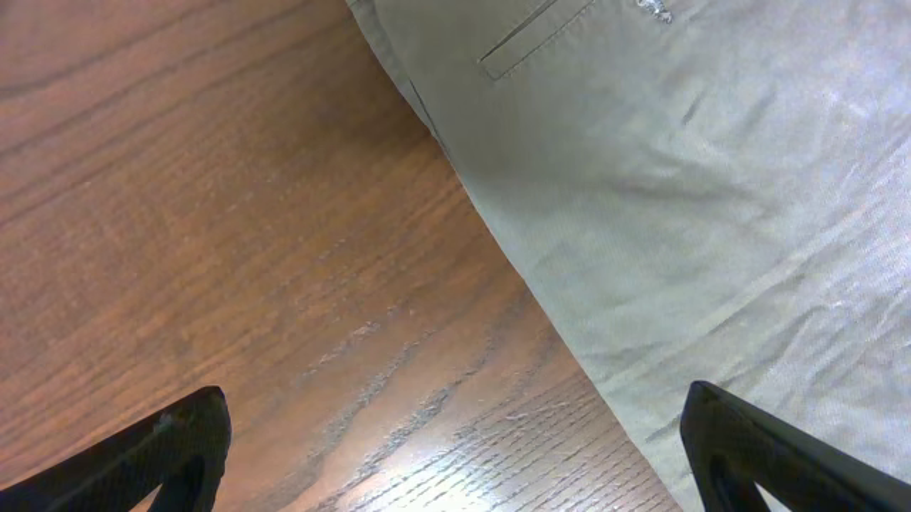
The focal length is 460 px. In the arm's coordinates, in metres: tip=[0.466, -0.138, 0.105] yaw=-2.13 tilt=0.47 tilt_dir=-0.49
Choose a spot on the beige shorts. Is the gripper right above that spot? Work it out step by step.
Beige shorts: at (712, 185)
Going straight down, the gripper lands at: (460, 343)
Offset right in the image ≈ 0.102 m
Offset up in the image ≈ 0.067 m
Image right, in the arm's axes = (cos(yaw), sin(yaw)) = (cos(-2.13), sin(-2.13)) = (-0.531, -0.848)
Image up, in the arm's axes = (-sin(yaw), cos(yaw)) = (0.848, -0.531)
Move = offset right × image right + offset up × image up = 0.102 × (-0.531, -0.848) + 0.067 × (0.848, -0.531) = (0.003, -0.122) m
Goal = tip + move = (0.466, -0.138) + (0.003, -0.122) = (0.469, -0.260) m
Distance to move = √(0.003² + (-0.122)²) = 0.122 m
Lined up (within 0.02 m)? 0.122 ≥ 0.02, so no
